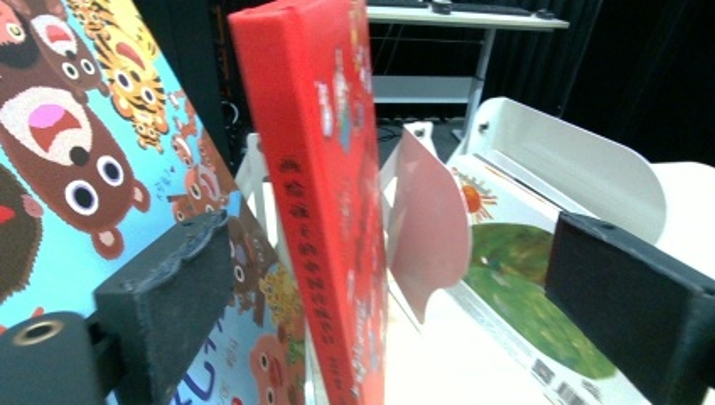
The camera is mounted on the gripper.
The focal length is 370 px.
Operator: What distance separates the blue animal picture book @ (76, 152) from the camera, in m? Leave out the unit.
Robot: 0.116
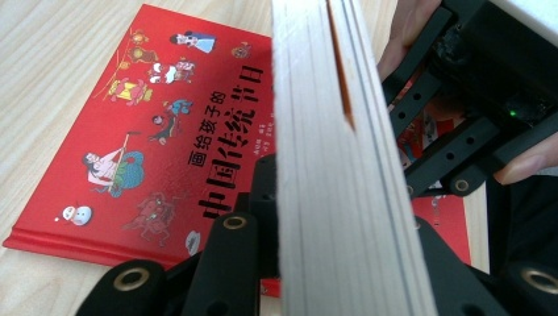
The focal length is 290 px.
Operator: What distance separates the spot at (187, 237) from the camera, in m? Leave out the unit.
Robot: 0.148
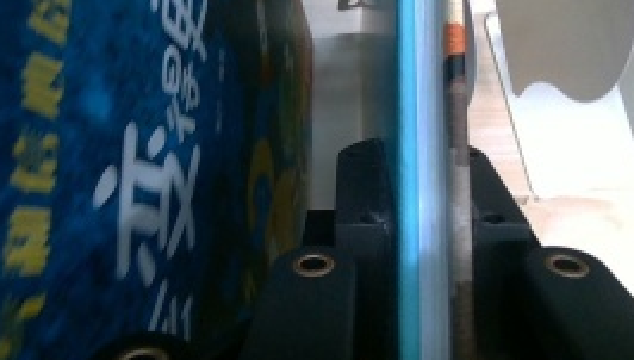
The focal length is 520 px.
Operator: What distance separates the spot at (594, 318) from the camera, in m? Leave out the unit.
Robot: 0.059
